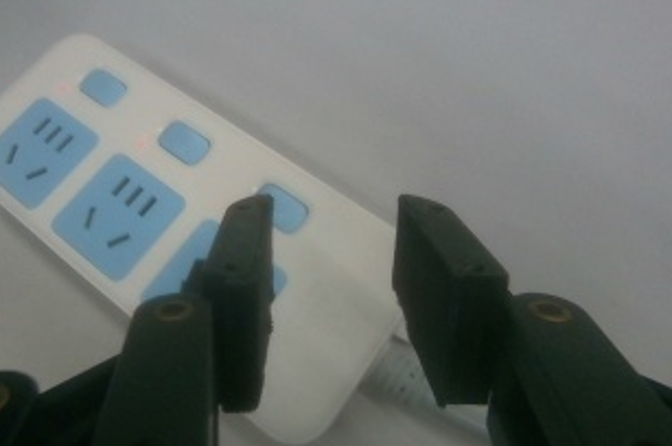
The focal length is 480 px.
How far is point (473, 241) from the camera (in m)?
0.080
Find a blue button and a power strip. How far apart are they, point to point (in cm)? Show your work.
Blue button: at (101, 86), depth: about 17.7 cm
Power strip: at (103, 158), depth: about 16.6 cm
Difference across the image: about 2.9 cm
Depth difference = 17.7 - 16.6 = 1.1 cm
Distance = sqrt(difference across the image^2 + depth difference^2) = sqrt(2.9^2 + 1.1^2) = 3.1 cm
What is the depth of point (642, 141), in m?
0.185
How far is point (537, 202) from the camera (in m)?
0.179
